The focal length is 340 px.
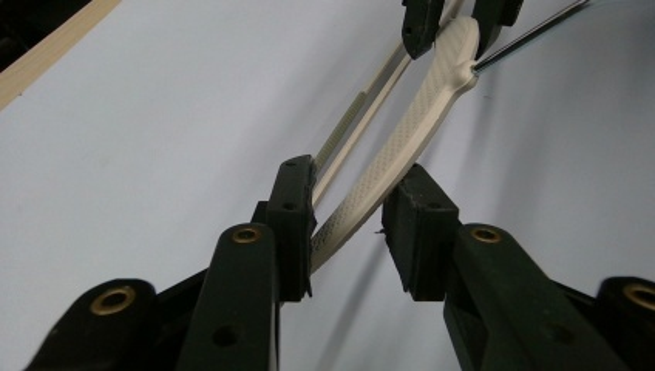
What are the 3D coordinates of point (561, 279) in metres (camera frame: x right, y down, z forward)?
(0.114, 0.045, 0.162)

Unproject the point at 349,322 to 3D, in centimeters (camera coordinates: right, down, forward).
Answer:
(1.1, 6.7, 16.5)

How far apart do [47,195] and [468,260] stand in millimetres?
281

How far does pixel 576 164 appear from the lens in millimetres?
191

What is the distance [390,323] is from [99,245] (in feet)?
0.59

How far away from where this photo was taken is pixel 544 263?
167 mm

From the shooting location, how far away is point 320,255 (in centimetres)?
9.6

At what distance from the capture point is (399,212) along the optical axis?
0.09m

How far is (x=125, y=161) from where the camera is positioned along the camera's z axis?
0.785 feet

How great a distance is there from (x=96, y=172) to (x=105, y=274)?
0.269 ft

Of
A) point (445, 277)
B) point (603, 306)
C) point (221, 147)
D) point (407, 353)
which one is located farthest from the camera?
point (221, 147)

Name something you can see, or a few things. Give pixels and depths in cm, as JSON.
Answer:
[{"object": "metal hook", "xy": [533, 31], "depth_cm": 25.0}]

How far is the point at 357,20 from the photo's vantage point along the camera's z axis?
282 millimetres

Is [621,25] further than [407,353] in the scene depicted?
Yes

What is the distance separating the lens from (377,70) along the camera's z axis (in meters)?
0.25

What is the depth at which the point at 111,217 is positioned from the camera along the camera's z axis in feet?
0.71

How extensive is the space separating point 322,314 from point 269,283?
11.7 cm

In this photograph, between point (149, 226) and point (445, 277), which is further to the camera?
point (149, 226)
